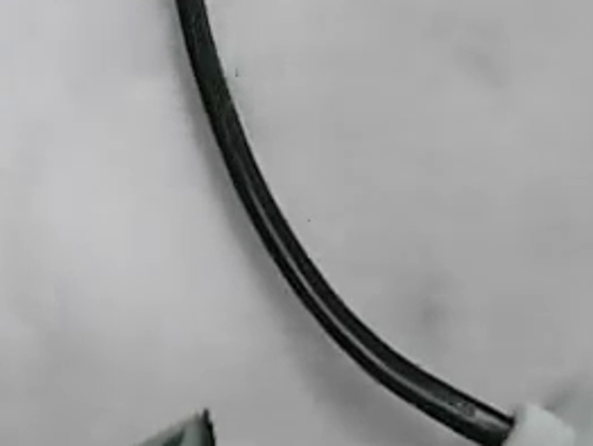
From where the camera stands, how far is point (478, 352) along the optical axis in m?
0.155

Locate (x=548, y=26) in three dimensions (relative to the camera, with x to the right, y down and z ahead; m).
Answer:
(0.038, -0.030, 0.156)

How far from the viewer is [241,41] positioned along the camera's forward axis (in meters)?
0.154

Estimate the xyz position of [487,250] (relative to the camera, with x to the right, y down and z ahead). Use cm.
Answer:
(2.9, 0.4, 15.5)

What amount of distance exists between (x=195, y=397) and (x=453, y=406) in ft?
0.127

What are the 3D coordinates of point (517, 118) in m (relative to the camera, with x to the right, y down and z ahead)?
(0.033, -0.016, 0.156)

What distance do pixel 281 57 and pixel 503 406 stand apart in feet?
0.205

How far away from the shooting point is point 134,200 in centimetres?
15.4

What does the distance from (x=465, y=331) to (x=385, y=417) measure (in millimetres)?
18

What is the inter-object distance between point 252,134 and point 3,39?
40 mm

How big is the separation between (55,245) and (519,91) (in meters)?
0.074

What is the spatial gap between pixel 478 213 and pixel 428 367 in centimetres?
2.5

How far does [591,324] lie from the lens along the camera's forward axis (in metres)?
0.156

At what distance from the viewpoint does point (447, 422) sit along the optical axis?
14.9cm

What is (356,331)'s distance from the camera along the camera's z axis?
0.493 ft

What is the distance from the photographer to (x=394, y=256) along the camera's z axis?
0.155 m

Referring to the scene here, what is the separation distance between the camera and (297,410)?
15.4cm

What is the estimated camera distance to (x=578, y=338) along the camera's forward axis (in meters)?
0.156
